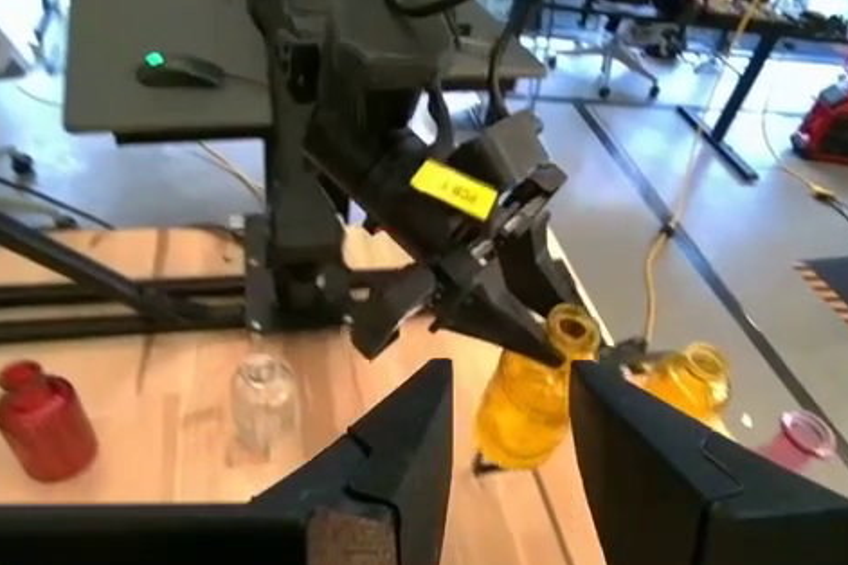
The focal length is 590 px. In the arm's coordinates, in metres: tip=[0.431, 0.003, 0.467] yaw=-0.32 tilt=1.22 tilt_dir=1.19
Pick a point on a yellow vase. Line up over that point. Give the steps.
Yellow vase: pixel (521, 416)
Spot straight below the gripper: below the picture
Error right in the picture ≈ 0.062 m
Error up in the picture ≈ 0.154 m
Picture right, in the arm's axes = (cos(yaw), sin(yaw)) = (cos(-0.32), sin(-0.32)) = (0.949, -0.315)
Picture up, in the arm's axes = (-sin(yaw), cos(yaw)) = (0.315, 0.949)
Move = error right × picture right + error up × picture up = 0.062 × (0.949, -0.315) + 0.154 × (0.315, 0.949) = (0.107, 0.127) m
New position = tip + move = (0.431, 0.003) + (0.107, 0.127) = (0.538, 0.130) m
Length of the move = √(0.107² + 0.127²) = 0.166 m
Lined up before moving (within 0.02 m)? 0.166 ≥ 0.02, so no
